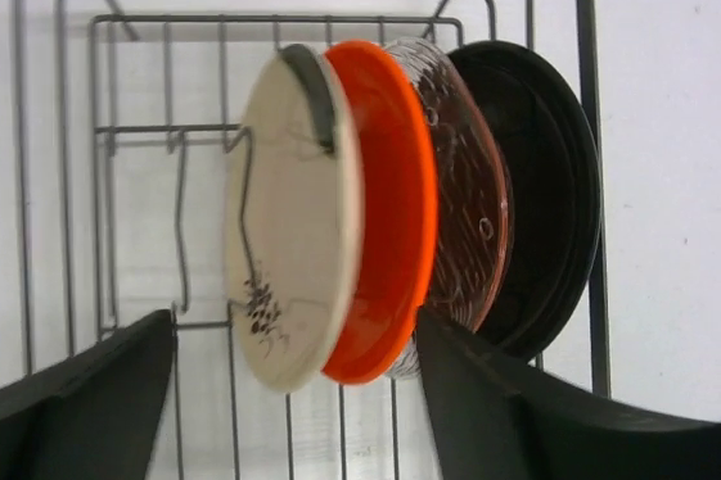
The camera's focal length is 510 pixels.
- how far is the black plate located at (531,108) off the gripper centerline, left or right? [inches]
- 3.6 inches to the right
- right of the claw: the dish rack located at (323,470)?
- Yes
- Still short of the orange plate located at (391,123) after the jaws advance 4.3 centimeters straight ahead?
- Yes
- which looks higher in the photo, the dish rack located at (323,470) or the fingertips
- The fingertips
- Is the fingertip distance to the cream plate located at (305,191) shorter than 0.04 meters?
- No
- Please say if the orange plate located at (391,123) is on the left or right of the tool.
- Right
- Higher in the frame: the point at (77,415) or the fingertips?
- The fingertips
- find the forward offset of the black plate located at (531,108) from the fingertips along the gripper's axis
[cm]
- 8.7 centimeters
